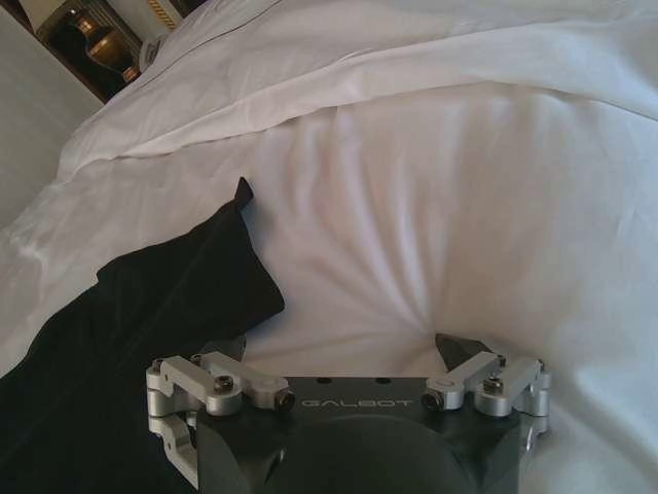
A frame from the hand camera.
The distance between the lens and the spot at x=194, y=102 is 524 millimeters.
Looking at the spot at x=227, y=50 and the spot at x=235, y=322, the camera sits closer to the spot at x=235, y=322.
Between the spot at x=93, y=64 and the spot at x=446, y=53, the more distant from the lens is the spot at x=93, y=64.
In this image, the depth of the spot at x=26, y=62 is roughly 2850 millimeters.
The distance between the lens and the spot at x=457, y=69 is 246 millimeters.
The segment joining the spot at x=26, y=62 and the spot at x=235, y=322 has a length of 3607 millimeters.
